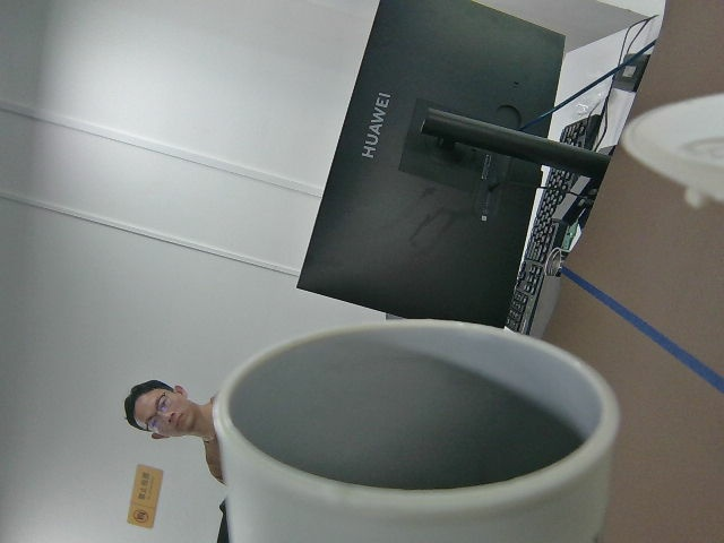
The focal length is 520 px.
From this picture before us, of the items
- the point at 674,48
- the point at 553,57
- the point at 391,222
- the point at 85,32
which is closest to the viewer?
the point at 674,48

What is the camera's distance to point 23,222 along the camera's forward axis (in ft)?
8.61

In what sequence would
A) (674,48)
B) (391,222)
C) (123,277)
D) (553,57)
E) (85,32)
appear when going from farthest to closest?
(123,277) > (85,32) > (553,57) > (391,222) > (674,48)

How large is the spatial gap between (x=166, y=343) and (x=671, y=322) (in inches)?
105.92

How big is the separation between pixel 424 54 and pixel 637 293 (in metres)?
0.49

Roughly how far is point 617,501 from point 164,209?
252.5cm

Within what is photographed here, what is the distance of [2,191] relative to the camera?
8.476 ft

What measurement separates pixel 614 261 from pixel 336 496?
564mm

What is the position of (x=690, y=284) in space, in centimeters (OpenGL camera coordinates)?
(28.1, -1.3, -44.8)

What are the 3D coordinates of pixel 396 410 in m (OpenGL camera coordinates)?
(0.010, -0.044, -0.164)

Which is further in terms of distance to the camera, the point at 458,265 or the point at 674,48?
the point at 458,265

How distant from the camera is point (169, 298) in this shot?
8.936ft

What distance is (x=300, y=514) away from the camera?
0.10m

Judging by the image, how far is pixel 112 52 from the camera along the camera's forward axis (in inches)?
96.32

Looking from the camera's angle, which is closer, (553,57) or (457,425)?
(457,425)

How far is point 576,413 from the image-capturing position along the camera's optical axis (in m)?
0.14

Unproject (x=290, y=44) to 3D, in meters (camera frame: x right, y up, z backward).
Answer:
(-0.343, 1.054, -2.448)

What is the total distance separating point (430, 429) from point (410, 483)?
0.059 feet

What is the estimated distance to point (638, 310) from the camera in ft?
1.69

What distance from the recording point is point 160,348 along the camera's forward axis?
9.147ft

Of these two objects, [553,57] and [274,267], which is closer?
[553,57]

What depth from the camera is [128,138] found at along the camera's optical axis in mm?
2544

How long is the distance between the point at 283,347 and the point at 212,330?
8.997 ft
